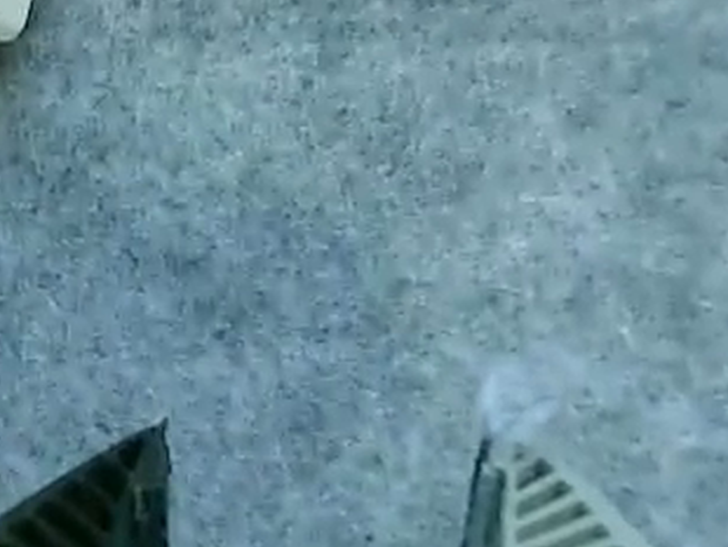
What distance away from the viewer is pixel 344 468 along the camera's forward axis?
15.7 cm

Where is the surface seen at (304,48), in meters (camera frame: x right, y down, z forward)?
(-0.009, -0.034, 0.161)

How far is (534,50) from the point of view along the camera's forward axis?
154mm

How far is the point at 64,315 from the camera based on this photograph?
0.554 ft

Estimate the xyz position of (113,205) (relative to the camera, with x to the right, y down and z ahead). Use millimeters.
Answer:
(-40, -11, 167)

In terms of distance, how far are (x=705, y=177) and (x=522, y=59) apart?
29mm

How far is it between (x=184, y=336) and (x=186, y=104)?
0.037m

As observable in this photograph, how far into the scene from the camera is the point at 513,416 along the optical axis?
152 millimetres

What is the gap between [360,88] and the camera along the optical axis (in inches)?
6.26

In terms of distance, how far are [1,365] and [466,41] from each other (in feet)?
0.297

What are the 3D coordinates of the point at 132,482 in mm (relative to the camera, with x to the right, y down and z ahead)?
(-26, 24, 119)

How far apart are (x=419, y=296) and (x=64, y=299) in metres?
0.058

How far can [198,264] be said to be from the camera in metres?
0.164

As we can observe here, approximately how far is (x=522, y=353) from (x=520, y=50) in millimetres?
42

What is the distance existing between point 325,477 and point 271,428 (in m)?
0.011

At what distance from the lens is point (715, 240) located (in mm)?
147

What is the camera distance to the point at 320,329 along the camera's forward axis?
6.24 inches

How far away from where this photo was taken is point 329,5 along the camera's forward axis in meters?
0.161
